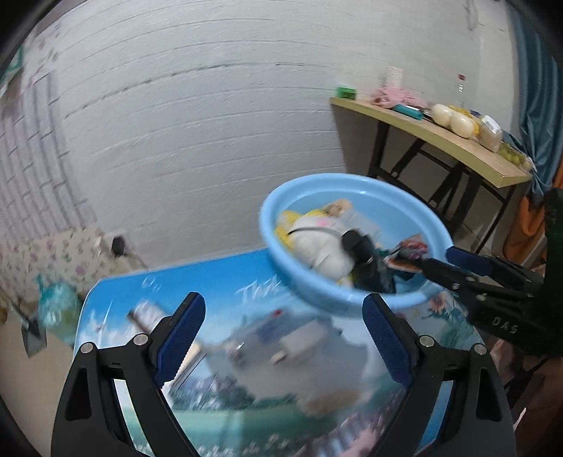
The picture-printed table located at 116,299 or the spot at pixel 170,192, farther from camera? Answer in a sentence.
I'd go with the spot at pixel 170,192.
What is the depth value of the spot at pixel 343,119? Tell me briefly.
Roughly 26.7 inches from the viewpoint.
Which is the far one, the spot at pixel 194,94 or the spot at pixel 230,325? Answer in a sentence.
That would be the spot at pixel 194,94.
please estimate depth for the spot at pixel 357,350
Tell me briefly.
Close to 8.4 inches.
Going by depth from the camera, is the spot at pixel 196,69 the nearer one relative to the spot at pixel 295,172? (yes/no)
Yes.
